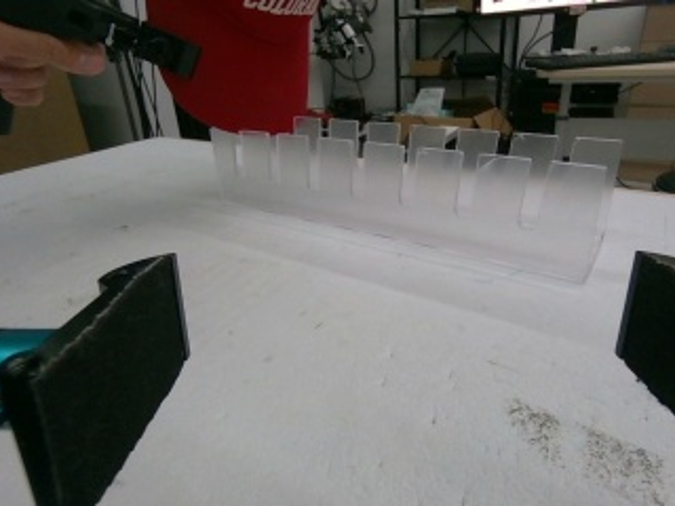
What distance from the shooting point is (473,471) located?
151 millimetres

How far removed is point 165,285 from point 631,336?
0.092 metres

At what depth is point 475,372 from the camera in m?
0.193

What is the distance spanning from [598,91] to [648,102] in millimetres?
213

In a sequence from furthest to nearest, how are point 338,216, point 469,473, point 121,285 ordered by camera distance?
point 338,216
point 469,473
point 121,285

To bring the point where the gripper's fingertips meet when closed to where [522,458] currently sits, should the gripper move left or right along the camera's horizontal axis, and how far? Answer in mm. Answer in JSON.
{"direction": "right", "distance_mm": 50}

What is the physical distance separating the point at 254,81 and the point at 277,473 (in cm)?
28.5

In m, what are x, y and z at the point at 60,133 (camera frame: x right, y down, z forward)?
(-1.028, -0.443, 1.724)

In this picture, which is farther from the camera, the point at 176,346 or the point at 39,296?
the point at 39,296

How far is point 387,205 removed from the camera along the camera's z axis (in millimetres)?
305

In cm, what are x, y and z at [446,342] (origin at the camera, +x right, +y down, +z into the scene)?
(5.1, 4.2, 21.2)

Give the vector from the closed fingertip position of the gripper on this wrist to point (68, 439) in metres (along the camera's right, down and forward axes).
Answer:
(-0.046, 0.017, -0.054)

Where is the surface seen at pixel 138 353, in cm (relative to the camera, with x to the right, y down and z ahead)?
(-3.3, 1.6, 7.6)

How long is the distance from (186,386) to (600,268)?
0.232 metres

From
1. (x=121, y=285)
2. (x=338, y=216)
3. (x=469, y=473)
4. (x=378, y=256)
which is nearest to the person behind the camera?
(x=121, y=285)

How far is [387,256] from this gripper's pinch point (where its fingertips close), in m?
0.184

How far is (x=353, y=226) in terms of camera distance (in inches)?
13.14

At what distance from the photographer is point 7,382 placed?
0.053 meters

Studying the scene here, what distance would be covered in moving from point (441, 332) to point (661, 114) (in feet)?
7.181

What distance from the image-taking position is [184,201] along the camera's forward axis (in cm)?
42.1

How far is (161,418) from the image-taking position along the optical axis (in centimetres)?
18.3

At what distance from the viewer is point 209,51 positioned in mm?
331

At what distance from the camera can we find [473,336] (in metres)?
0.215

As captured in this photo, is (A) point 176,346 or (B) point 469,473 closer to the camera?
(A) point 176,346

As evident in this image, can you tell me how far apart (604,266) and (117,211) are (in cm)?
38.3

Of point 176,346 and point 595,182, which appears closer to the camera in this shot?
point 176,346

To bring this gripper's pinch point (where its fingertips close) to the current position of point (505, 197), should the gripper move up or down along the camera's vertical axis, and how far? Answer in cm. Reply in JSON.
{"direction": "up", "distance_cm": 3.8}
